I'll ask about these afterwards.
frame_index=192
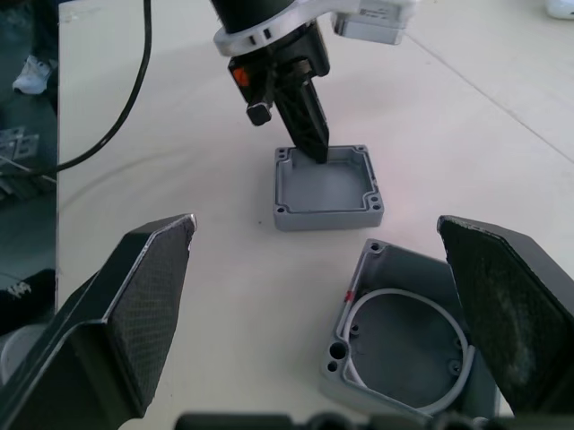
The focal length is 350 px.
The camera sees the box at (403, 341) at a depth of 19 cm.
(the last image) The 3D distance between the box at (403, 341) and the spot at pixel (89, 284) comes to 17 cm.
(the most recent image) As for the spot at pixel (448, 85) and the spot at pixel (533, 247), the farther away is the spot at pixel (448, 85).
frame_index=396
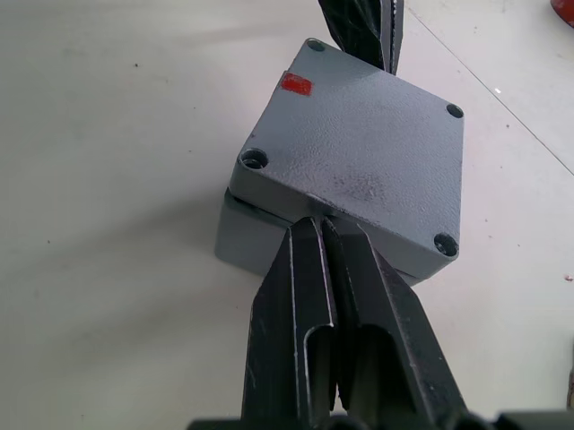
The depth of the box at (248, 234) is 12 cm.
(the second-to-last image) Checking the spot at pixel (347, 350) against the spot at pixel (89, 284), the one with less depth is the spot at pixel (89, 284).
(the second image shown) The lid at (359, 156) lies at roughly 11 cm from the camera.
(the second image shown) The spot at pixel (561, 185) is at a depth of 23 cm.
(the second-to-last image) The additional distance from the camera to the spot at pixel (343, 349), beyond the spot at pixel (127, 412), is 9 cm.
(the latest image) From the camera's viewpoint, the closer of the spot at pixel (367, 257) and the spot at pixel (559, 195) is the spot at pixel (367, 257).
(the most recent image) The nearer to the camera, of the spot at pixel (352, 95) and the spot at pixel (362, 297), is the spot at pixel (362, 297).
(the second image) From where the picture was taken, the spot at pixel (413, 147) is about 12 cm away.
